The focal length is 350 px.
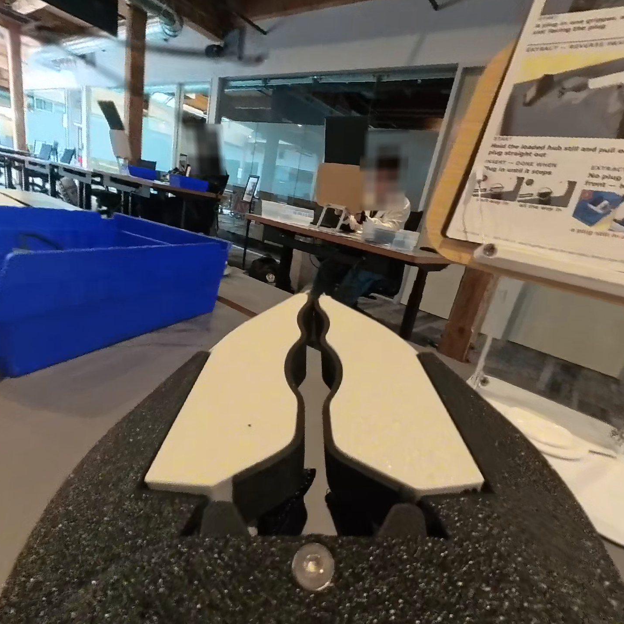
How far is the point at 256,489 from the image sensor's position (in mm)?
65

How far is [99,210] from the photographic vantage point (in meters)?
4.297

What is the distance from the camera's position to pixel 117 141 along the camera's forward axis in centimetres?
320.6

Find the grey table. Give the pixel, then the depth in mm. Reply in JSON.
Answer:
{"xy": [9, 450], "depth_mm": 209}

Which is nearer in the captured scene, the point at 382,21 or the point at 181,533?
the point at 181,533

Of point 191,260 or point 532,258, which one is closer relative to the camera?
point 532,258

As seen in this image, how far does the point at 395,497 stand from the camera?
0.062m

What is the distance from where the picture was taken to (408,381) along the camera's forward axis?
85mm

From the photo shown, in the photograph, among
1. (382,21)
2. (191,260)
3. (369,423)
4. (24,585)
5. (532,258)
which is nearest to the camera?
(24,585)

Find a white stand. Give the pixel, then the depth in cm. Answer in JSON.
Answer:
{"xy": [614, 492], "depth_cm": 27.7}

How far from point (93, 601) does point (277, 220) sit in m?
2.278

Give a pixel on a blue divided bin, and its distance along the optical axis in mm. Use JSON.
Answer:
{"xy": [86, 287], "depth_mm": 303}

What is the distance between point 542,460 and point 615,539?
25.9 cm

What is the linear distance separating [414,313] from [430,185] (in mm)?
2287

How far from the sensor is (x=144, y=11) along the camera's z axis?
14.818 ft

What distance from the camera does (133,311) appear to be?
1.203 feet

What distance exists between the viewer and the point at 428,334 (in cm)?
318.7

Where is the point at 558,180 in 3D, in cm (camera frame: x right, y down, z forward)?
(22.3, -11.8, 31.9)

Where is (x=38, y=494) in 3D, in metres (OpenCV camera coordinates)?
(-0.146, 0.098, 0.185)

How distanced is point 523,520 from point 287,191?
207.89 inches
